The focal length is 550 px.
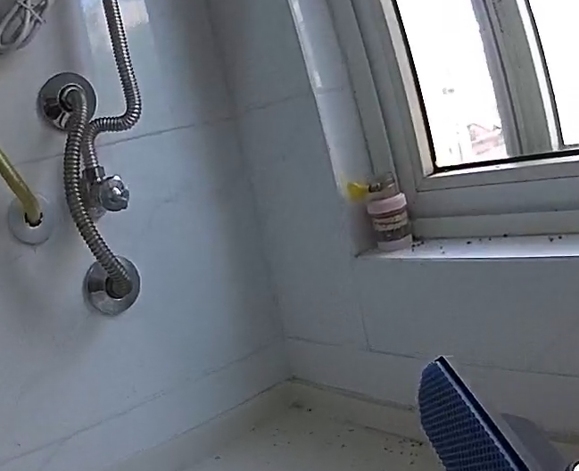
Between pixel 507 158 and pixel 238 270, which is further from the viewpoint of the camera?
pixel 238 270

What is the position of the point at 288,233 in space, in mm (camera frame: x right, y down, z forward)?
(-1, -3, 681)

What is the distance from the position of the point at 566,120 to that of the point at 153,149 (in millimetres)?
462

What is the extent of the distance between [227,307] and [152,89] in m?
0.282

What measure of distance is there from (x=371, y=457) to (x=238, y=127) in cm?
43.3

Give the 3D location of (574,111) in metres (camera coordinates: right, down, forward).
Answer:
(0.302, -0.123, 0.507)

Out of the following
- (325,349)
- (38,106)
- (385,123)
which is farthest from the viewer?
(325,349)

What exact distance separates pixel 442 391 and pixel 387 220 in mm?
499

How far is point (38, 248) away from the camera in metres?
0.525

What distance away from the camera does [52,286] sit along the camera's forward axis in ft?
1.756

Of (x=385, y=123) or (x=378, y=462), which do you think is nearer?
(x=378, y=462)

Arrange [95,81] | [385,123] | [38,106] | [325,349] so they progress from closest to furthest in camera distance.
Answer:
[38,106]
[95,81]
[385,123]
[325,349]

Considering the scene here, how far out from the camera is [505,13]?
508 millimetres

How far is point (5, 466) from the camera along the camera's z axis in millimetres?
493

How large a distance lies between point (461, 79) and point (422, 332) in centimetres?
27.3

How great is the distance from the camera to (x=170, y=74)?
24.79 inches

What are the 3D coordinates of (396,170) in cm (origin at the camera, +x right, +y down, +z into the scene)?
(12.4, -7.3, 62.2)

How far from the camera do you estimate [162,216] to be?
623 millimetres

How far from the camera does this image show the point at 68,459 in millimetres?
540

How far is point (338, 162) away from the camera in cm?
60.3

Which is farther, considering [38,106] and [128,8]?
[128,8]

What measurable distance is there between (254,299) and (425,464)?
1.004ft

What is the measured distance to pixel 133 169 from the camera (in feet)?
1.960
